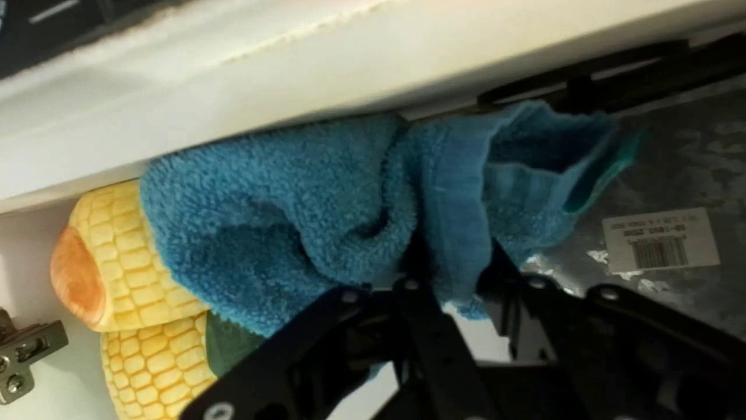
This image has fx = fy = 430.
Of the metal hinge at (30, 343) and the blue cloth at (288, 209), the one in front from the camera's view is the blue cloth.
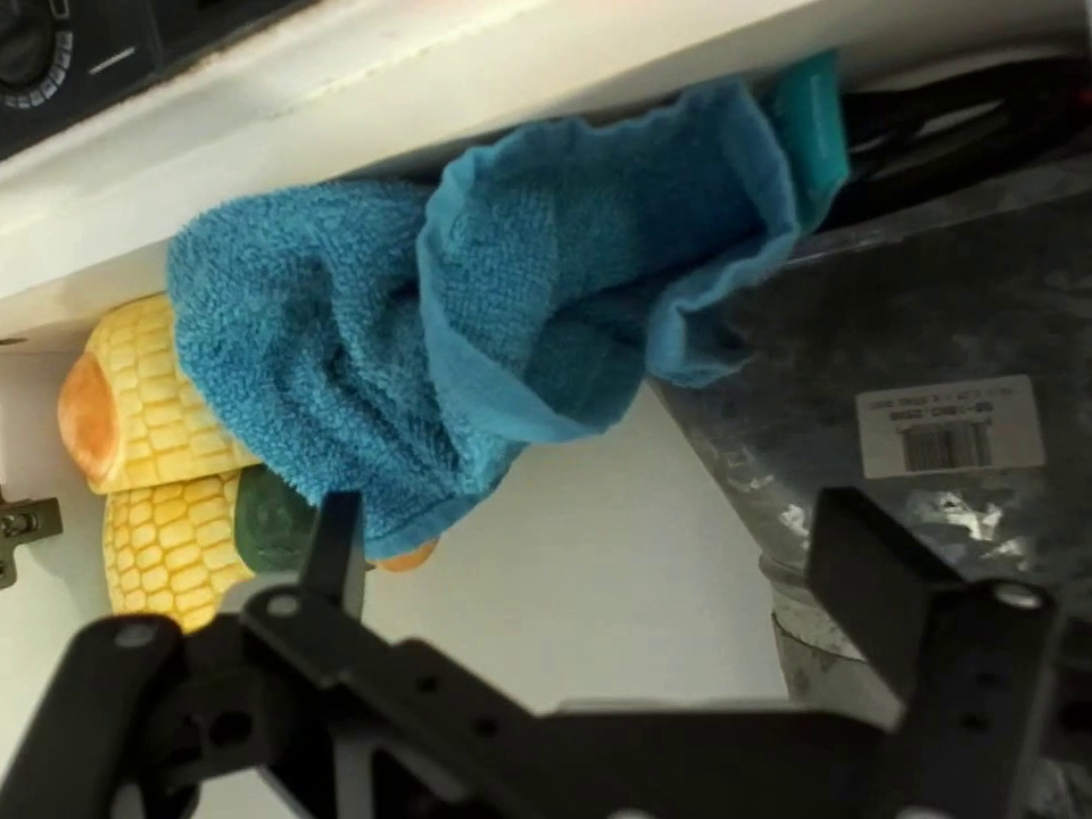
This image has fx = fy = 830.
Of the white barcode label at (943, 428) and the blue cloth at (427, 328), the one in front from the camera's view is the blue cloth.
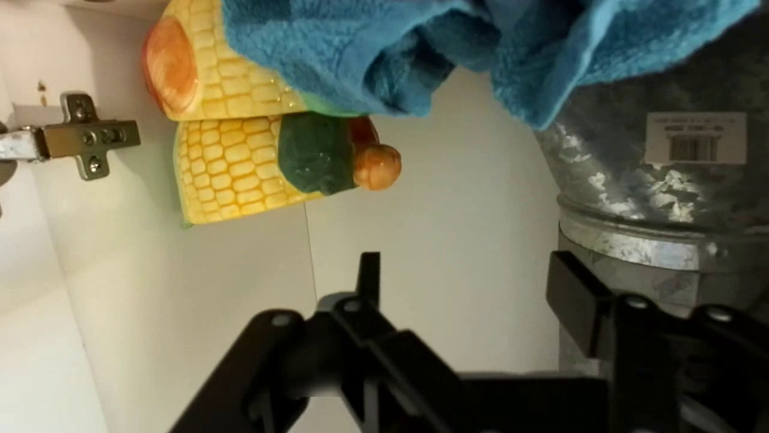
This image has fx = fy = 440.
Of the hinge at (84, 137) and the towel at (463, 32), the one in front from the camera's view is the towel.
